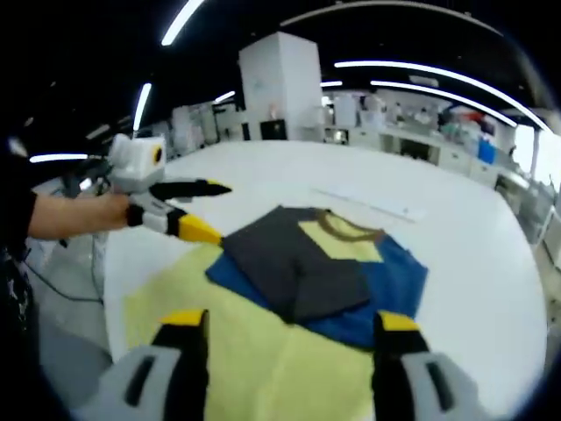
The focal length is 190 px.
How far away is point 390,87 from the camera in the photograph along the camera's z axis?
403.4 centimetres

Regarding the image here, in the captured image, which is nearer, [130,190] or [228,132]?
[130,190]

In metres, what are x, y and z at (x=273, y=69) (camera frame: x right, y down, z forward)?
(-0.217, -2.377, 2.038)

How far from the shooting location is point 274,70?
2.03 meters

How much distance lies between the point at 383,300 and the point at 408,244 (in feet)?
0.46

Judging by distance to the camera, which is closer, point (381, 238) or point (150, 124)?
point (381, 238)

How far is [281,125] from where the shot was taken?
2.42 meters

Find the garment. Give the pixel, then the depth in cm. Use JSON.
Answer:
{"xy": [320, 267], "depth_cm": 25.3}

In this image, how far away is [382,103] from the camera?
3.15m

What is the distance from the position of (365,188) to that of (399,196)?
9.9cm

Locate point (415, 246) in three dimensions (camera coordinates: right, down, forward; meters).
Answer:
(0.227, 0.034, 0.267)

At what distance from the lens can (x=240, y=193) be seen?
0.51 meters

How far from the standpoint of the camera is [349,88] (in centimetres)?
459.9

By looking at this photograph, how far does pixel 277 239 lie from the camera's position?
31.8 cm

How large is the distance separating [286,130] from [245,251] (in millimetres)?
2630

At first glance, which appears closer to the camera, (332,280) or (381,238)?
(332,280)

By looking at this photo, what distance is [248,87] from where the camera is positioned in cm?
242.4

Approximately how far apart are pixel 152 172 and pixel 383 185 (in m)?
0.54
